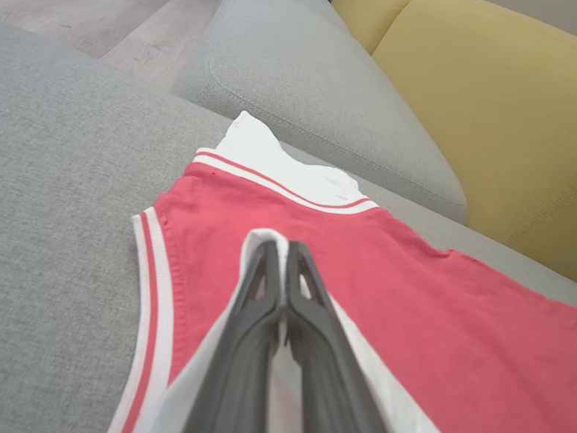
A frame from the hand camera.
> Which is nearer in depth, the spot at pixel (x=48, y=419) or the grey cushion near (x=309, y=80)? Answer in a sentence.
When the spot at pixel (x=48, y=419) and the grey cushion near (x=309, y=80) are compared by distance to the camera, the closer is the spot at pixel (x=48, y=419).
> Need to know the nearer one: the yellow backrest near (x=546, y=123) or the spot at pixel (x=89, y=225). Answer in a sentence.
Looking at the yellow backrest near (x=546, y=123) and the spot at pixel (x=89, y=225), the camera sits closer to the spot at pixel (x=89, y=225).
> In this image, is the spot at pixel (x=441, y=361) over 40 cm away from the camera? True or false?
False
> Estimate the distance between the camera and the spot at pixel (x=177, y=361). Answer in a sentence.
Along the camera's viewing axis, the spot at pixel (x=177, y=361) is 14.7 cm out.
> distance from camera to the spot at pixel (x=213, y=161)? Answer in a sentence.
From the lens, the spot at pixel (x=213, y=161) is about 24.6 cm away.
